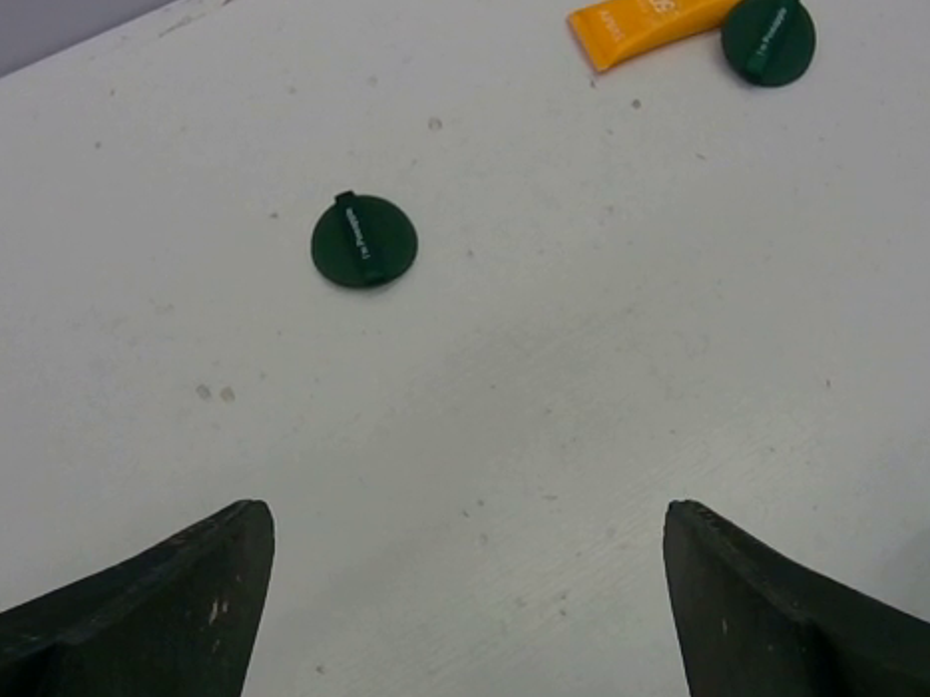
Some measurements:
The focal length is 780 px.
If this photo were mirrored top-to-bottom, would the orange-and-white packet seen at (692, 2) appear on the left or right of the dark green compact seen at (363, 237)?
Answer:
right
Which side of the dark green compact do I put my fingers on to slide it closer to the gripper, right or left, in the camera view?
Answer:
left
